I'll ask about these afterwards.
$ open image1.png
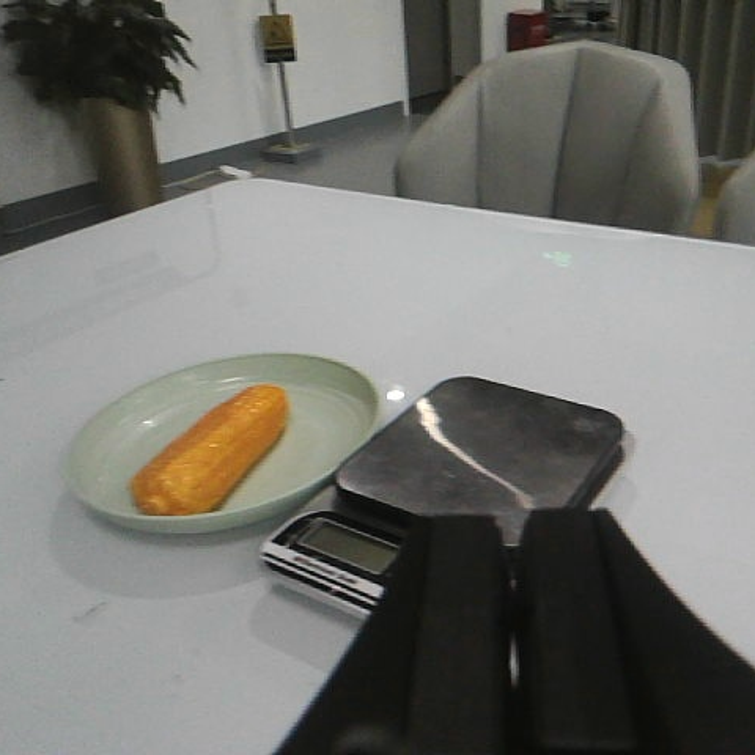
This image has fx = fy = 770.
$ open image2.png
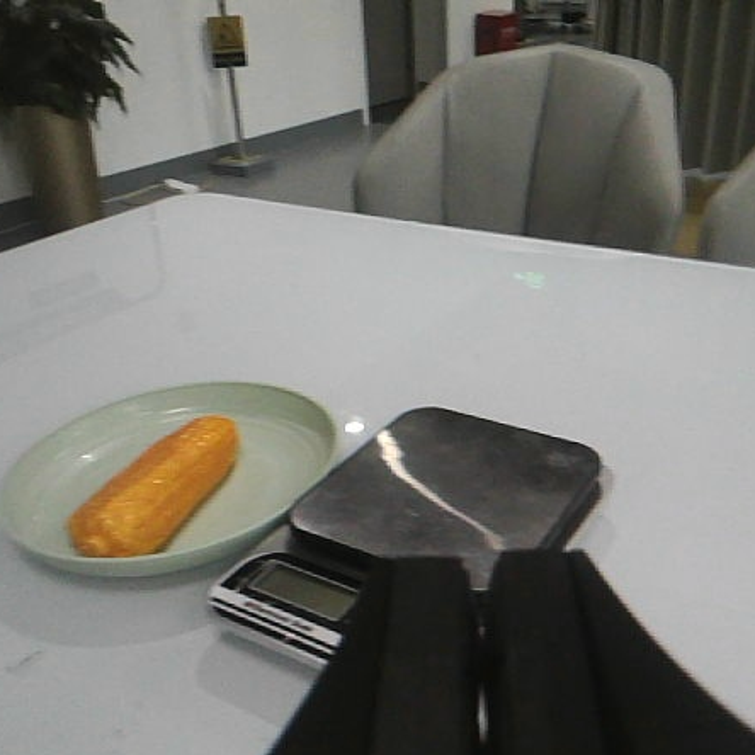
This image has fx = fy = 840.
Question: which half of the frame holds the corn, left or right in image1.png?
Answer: left

